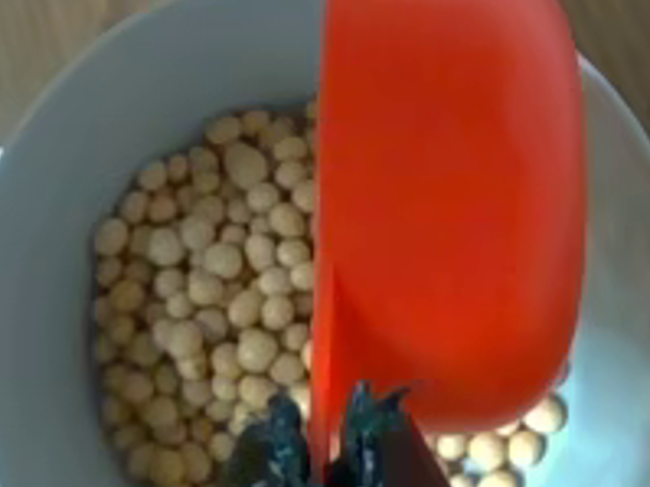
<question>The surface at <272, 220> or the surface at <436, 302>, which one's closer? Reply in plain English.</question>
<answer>I'd say the surface at <436, 302>.</answer>
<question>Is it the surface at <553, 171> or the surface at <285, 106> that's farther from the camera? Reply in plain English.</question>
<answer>The surface at <285, 106>, I'd say.</answer>
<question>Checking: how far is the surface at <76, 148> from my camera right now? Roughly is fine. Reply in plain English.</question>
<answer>It's 0.20 metres away.</answer>
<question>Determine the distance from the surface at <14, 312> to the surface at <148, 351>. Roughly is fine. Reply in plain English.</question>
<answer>Roughly 0.03 metres in a straight line.</answer>
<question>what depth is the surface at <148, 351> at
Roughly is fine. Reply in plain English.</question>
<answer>I'd say 0.21 metres.</answer>
